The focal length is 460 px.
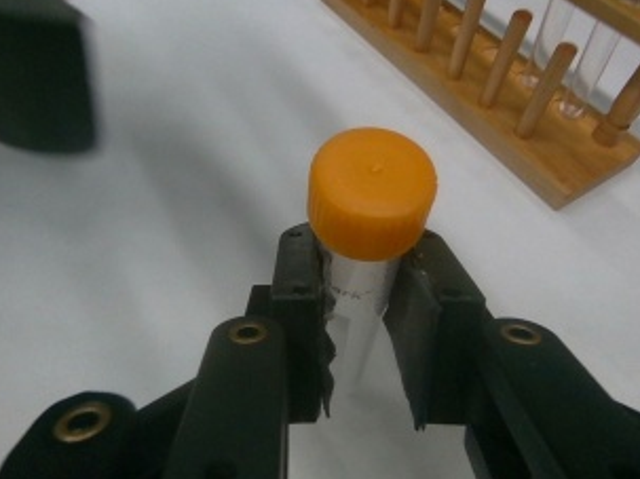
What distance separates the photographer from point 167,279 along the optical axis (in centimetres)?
22.4

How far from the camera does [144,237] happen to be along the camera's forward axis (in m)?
0.236

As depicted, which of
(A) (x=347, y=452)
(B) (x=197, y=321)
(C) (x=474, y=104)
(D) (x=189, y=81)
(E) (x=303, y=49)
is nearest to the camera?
(A) (x=347, y=452)

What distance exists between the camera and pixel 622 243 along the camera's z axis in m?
0.244

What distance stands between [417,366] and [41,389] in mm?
180

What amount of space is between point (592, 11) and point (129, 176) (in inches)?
9.92

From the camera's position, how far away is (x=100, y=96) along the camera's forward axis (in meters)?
0.293

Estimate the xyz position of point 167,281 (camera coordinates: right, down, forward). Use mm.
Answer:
(-74, 21, 223)

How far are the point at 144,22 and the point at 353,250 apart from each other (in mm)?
344

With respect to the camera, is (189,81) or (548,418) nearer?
(548,418)

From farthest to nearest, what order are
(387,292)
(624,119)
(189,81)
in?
(189,81)
(624,119)
(387,292)

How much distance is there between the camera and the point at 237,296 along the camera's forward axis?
8.66 inches

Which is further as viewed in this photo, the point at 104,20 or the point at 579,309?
the point at 104,20

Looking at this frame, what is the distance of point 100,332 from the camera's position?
0.680 ft

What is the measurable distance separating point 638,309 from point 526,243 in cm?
5.9

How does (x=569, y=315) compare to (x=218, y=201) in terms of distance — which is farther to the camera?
(x=218, y=201)

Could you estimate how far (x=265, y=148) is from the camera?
0.895 feet

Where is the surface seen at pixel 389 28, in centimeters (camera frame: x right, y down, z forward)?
(4.8, -14.5, 31.4)

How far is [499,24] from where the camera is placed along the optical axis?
1.145 ft

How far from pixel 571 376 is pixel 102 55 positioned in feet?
1.140

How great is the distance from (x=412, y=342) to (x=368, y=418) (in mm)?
122

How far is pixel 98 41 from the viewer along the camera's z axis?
0.324 m

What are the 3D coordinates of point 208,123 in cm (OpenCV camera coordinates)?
(-6.9, -7.2, 28.3)
